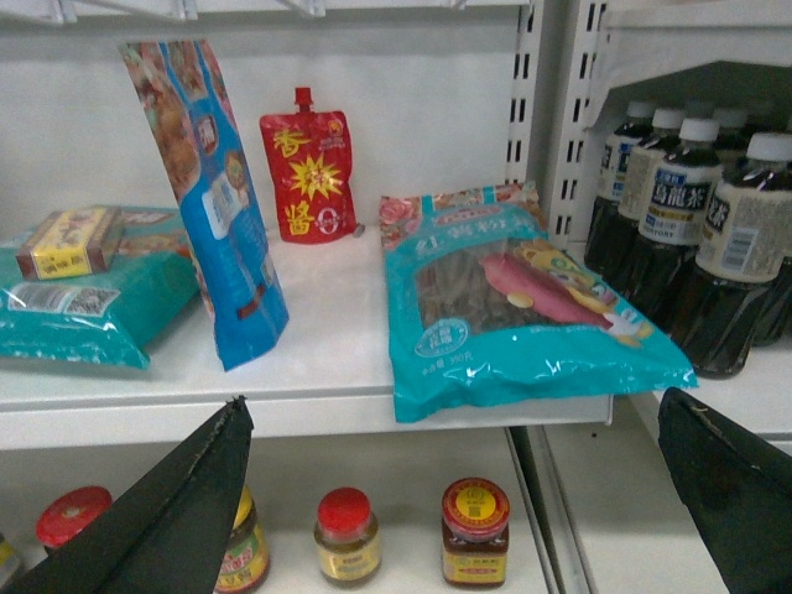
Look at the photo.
gripper approach offset of the teal plastic noodle bag near (x=514, y=303) - 10 inches
the teal plastic noodle bag near (x=514, y=303) left/right of gripper - right
